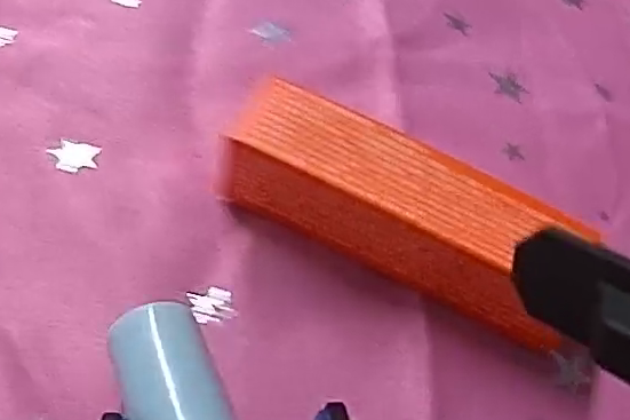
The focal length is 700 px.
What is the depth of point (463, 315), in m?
0.16
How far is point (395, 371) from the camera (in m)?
0.15
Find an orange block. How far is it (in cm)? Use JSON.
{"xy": [320, 168], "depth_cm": 15.4}
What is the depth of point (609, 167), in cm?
19.3
